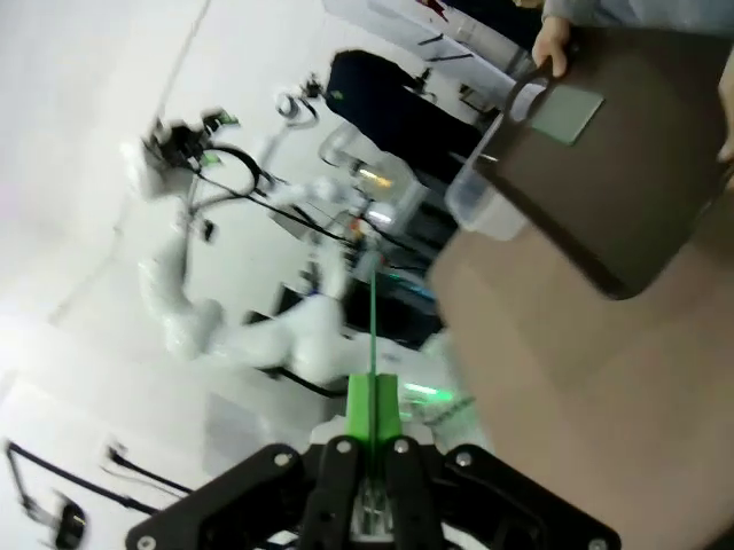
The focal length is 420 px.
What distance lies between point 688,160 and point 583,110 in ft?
0.62

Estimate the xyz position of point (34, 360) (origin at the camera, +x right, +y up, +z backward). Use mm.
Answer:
(-2265, -509, -2119)

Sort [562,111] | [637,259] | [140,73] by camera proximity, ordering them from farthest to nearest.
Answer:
[140,73] → [562,111] → [637,259]

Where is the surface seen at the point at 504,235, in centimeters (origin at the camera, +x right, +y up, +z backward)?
(27.2, 10.0, -77.5)

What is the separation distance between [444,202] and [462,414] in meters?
1.21

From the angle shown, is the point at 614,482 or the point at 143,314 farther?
the point at 143,314

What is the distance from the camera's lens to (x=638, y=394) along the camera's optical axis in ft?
1.34

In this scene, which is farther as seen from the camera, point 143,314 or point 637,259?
point 143,314

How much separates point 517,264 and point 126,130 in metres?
3.26

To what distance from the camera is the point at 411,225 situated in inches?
97.87

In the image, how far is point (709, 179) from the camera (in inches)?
9.63

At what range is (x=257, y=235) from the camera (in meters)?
3.31

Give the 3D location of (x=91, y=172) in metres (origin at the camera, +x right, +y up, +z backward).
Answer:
(-2.380, 0.984, -2.899)

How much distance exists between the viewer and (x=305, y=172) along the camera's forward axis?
10.137ft

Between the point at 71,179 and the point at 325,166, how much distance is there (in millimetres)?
2306

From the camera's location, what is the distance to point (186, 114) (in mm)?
2790

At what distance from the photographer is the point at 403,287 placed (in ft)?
7.35

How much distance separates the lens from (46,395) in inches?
79.28

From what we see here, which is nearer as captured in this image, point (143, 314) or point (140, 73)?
point (140, 73)

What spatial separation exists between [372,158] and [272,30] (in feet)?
4.12

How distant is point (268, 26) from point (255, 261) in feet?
6.33

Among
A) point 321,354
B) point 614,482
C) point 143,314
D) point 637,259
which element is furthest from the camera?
point 143,314

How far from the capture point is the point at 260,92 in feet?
9.13
